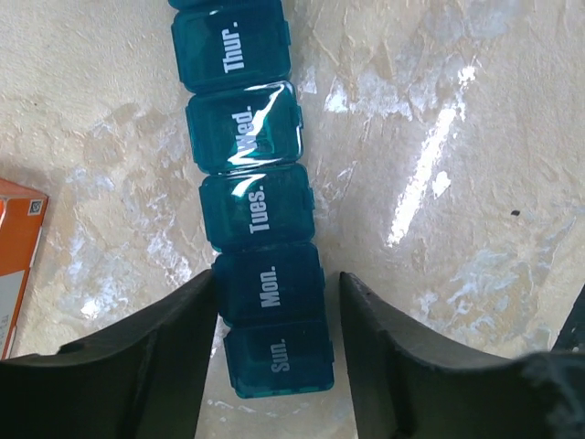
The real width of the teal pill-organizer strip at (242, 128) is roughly 3 cm.
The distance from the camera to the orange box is 14 cm.
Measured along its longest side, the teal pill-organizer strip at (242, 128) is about 4 cm.
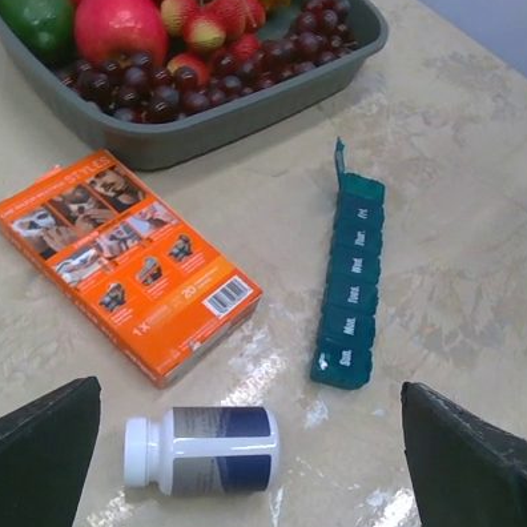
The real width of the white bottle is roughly 5 cm.
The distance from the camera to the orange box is 36 cm.
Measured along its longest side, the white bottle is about 9 cm.
